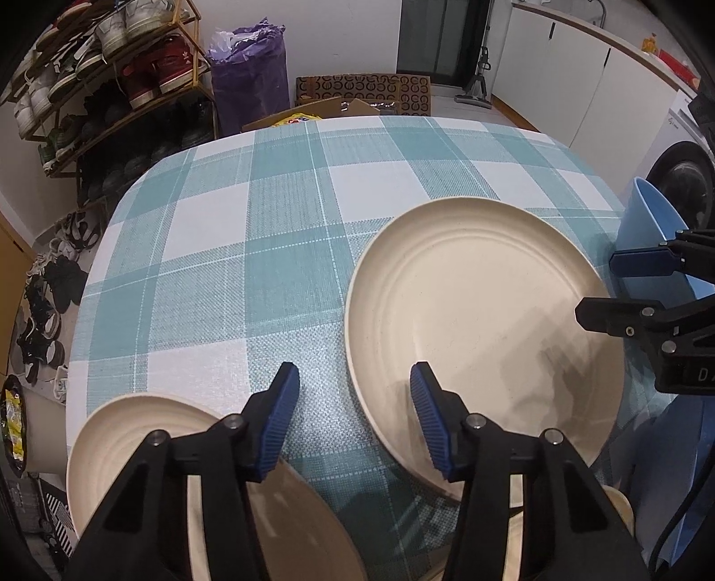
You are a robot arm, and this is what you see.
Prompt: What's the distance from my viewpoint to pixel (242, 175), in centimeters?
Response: It's about 23 centimeters away.

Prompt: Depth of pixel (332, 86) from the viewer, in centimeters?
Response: It's 73 centimeters away.

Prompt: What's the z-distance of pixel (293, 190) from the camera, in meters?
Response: Roughly 0.22 meters.

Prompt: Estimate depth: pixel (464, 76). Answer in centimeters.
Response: 125 centimeters.

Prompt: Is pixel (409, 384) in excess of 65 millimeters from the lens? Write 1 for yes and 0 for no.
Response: 1

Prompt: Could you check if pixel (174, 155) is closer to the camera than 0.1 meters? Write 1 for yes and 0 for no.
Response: 0

